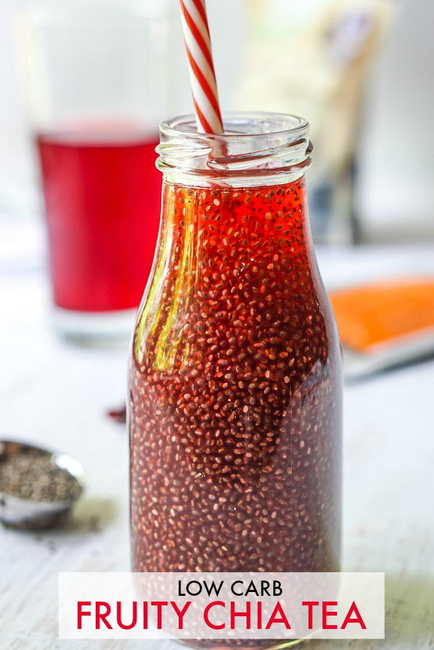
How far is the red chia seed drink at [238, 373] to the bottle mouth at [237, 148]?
6.2 centimetres
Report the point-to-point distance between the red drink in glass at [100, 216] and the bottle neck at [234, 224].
25.7 centimetres
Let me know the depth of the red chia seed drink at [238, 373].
38.6 centimetres
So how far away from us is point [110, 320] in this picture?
65.7 centimetres
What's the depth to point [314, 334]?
39.8 centimetres
